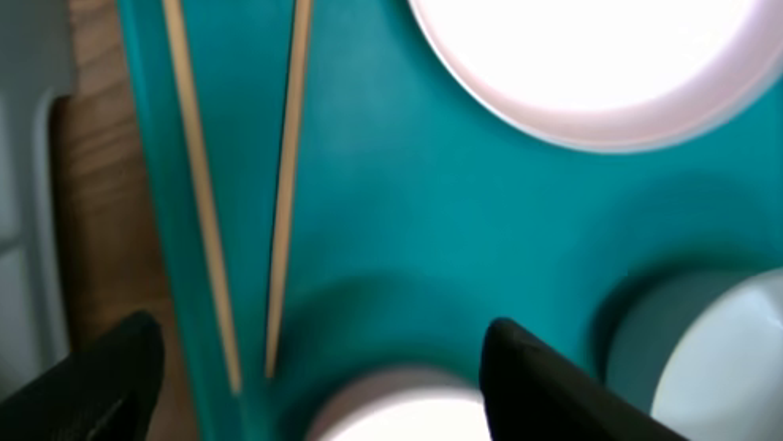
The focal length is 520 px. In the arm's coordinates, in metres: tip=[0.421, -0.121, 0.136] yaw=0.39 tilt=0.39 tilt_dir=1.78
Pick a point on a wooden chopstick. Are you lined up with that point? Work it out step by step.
Wooden chopstick: pixel (222, 308)
Spot straight below the gripper: (299, 211)
Gap right in the image ≈ -0.034 m
Gap up in the image ≈ -0.043 m
Image right, in the arm's axes = (cos(yaw), sin(yaw)) = (cos(0.39), sin(0.39)) = (0.925, 0.380)
Image up, in the arm's axes = (-sin(yaw), cos(yaw)) = (-0.380, 0.925)
Move = gap right · image right + gap up · image up = -0.034 · (0.925, 0.380) + (-0.043) · (-0.380, 0.925) = (-0.015, -0.053) m
Goal = tip + move = (0.421, -0.121) + (-0.015, -0.053) = (0.406, -0.174) m
Length of the move = √((-0.015)² + (-0.053)²) = 0.055 m
Lined up (within 0.02 m)? 0.055 ≥ 0.02, so no
